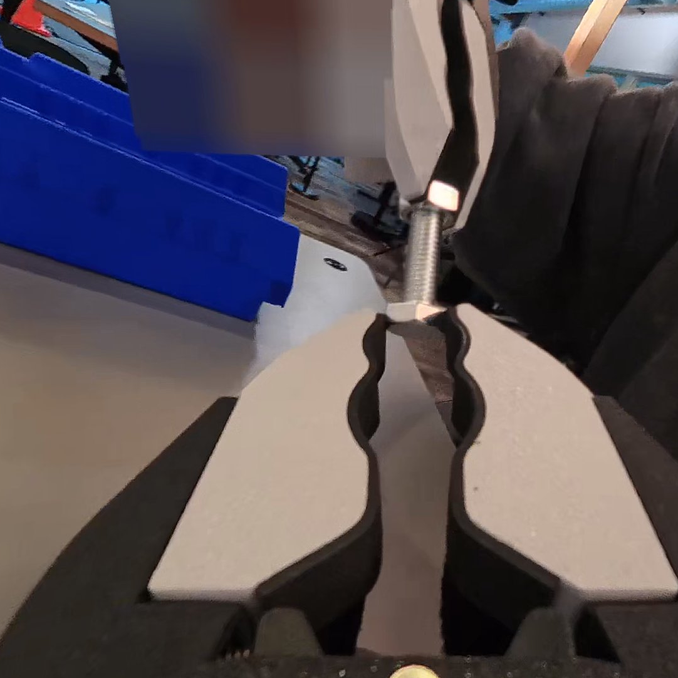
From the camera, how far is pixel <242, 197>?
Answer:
60.6 cm
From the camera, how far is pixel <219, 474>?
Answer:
8.2 cm
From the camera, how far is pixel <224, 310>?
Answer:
46.9 cm
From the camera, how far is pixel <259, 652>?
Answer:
5.8 cm
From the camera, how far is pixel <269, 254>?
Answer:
43.5 cm
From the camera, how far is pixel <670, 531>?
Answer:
6.2 cm
